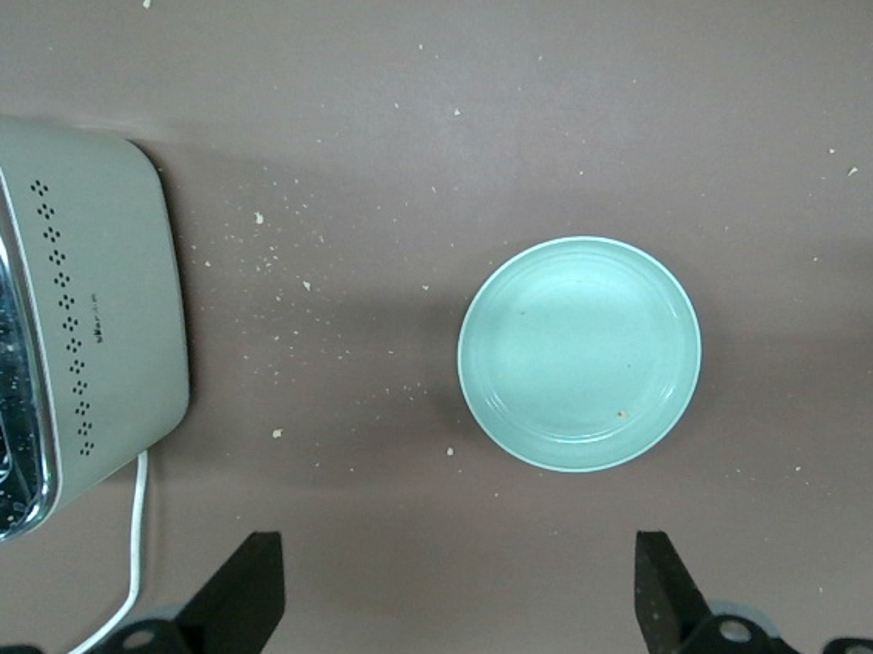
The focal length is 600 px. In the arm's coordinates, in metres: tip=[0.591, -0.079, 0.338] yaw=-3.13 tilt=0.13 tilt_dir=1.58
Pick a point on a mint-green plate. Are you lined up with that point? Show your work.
Mint-green plate: at (579, 353)
Spot straight below the gripper: (485, 305)
Gap right in the image: about 0.077 m
Gap up in the image: about -0.045 m
Image right, in the arm's axes = (cos(yaw), sin(yaw)) = (cos(-3.13), sin(-3.13)) = (-1.000, -0.012)
Image up, in the arm's axes = (-sin(yaw), cos(yaw)) = (0.012, -1.000)
Move = gap right * image right + gap up * image up = 0.077 * (-1.000, -0.012) + (-0.045) * (0.012, -1.000) = (-0.078, 0.044) m
Goal = tip + move = (0.591, -0.079) + (-0.078, 0.044) = (0.513, -0.035) m
Distance to move = sqrt((-0.078)^2 + 0.044^2) = 0.090 m
Lined up (within 0.02 m)? 0.090 >= 0.02, so no
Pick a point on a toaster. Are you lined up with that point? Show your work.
Toaster: at (93, 329)
Spot straight below the gripper: (485, 305)
Gap right in the image: about -0.243 m
Gap up in the image: about 0.013 m, ignoring height (the point only appears below the landing spot because of the viewpoint)
Image right, in the arm's axes = (cos(yaw), sin(yaw)) = (cos(-3.13), sin(-3.13)) = (-1.000, -0.012)
Image up, in the arm's axes = (-sin(yaw), cos(yaw)) = (0.012, -1.000)
Move = gap right * image right + gap up * image up = -0.243 * (-1.000, -0.012) + 0.013 * (0.012, -1.000) = (0.243, -0.010) m
Goal = tip + move = (0.591, -0.079) + (0.243, -0.010) = (0.834, -0.089) m
Distance to move = sqrt(0.243^2 + (-0.010)^2) = 0.243 m
Lined up (within 0.02 m)? 0.243 >= 0.02, so no
